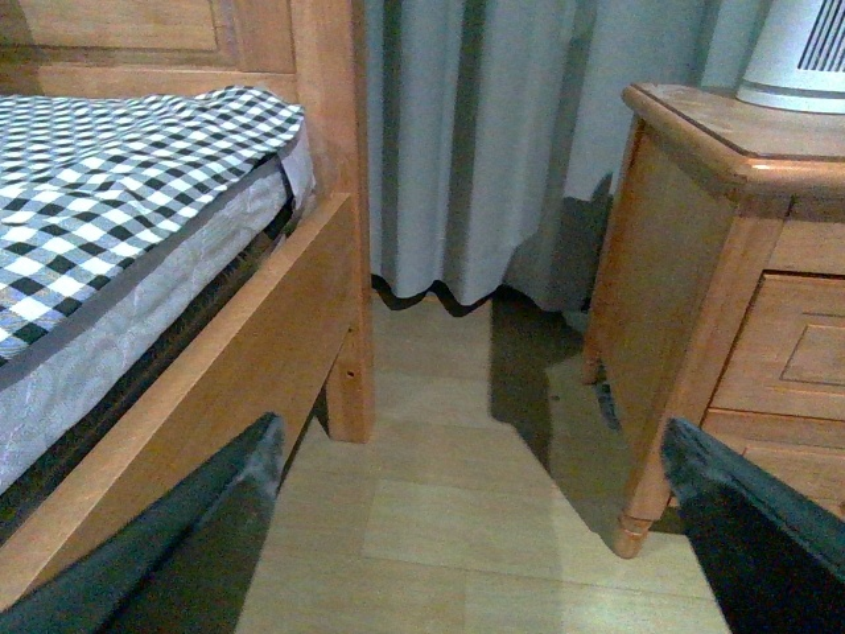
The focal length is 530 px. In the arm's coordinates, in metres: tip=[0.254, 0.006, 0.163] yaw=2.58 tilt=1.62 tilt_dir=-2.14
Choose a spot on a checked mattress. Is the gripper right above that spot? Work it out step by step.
Checked mattress: pixel (120, 173)
Going straight down, the gripper lands: below the picture
Error right in the picture ≈ -0.180 m
Error up in the picture ≈ 0.227 m
Picture right, in the arm's axes = (cos(yaw), sin(yaw)) = (cos(2.58), sin(2.58)) = (-0.846, 0.533)
Picture up, in the arm's axes = (-sin(yaw), cos(yaw)) = (-0.533, -0.846)
Move = error right · picture right + error up · picture up = -0.180 · (-0.846, 0.533) + 0.227 · (-0.533, -0.846) = (0.031, -0.288) m
Goal = tip + move = (0.254, 0.006) + (0.031, -0.288) = (0.285, -0.282) m
Distance to move = √(0.031² + (-0.288)²) = 0.290 m
Lined up (within 0.02 m)? 0.290 ≥ 0.02, so no
